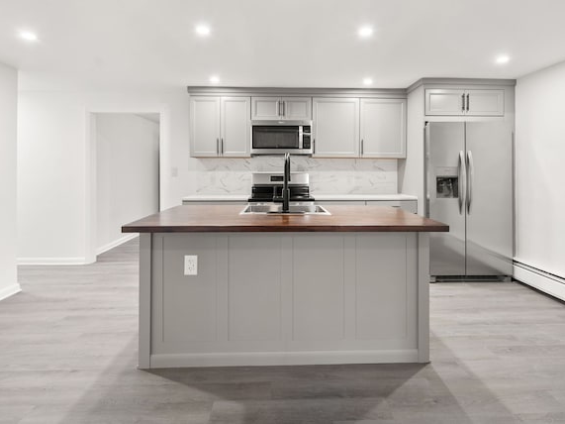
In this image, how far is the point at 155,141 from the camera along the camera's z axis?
29.7 feet

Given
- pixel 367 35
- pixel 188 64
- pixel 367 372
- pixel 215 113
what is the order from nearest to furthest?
pixel 367 372, pixel 367 35, pixel 188 64, pixel 215 113

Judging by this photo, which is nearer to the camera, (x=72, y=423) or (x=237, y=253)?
(x=72, y=423)

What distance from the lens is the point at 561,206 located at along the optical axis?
3.95m

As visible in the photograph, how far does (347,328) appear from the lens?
8.25 ft

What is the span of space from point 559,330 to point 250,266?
2.31 metres

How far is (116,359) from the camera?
2554 millimetres

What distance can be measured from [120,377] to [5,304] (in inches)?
81.6

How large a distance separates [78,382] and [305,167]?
3845 millimetres

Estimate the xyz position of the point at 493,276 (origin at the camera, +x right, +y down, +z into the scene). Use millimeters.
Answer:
(2271, 698, 4599)

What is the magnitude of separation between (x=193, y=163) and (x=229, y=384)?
3697 millimetres

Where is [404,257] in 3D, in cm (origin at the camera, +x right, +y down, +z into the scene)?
(72, 26, 251)

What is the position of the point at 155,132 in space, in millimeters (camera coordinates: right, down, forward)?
(-2657, -1671, 8964)

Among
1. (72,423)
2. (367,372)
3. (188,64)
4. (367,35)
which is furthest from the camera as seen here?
(188,64)

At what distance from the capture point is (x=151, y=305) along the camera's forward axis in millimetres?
2456

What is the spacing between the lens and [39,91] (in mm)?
5332

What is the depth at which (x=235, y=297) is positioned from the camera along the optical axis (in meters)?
2.48

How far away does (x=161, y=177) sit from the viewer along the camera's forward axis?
5478 millimetres

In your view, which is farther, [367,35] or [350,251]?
[367,35]

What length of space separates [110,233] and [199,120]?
2.73m

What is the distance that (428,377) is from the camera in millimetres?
2306

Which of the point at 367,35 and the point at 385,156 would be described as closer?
the point at 367,35

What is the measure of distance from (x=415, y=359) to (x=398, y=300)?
36 cm
